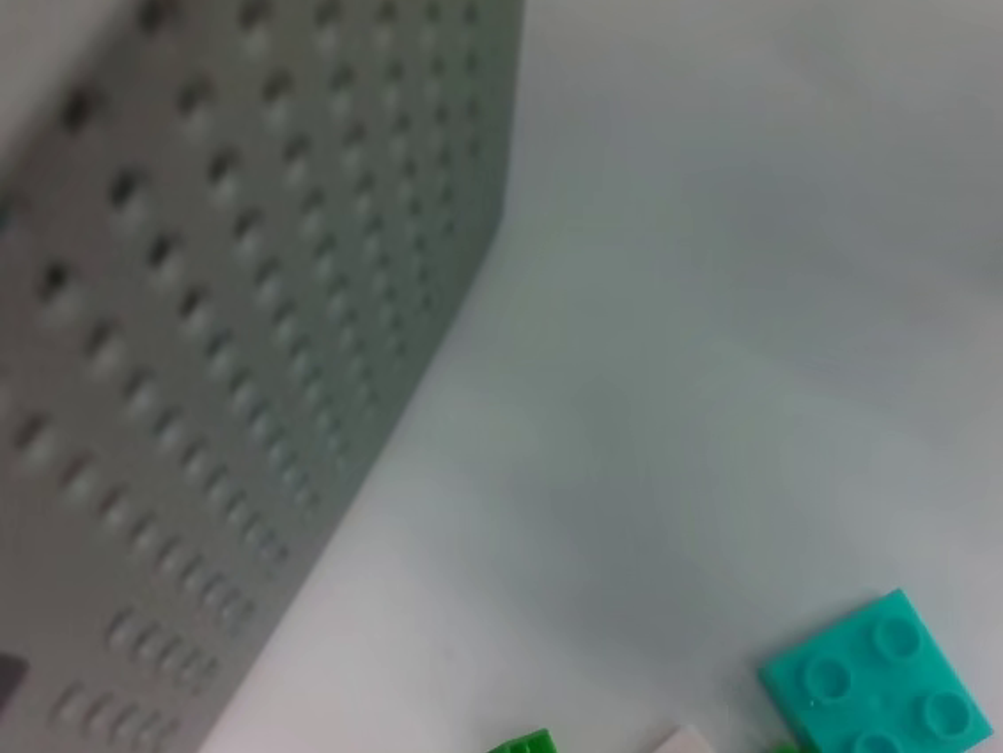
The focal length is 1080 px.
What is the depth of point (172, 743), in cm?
17.7
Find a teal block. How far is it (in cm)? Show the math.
Location: (869, 691)
Edges: (808, 744), (944, 656)
Apparent size = sqrt((944 - 808)**2 + (744 - 656)**2) = 162 px
True size ~ 3.1 cm
Depth = focal length * true size / apparent size = 1080 * 3.1 / 162 = 20.7 cm
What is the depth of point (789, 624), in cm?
21.0
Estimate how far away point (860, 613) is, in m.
0.203
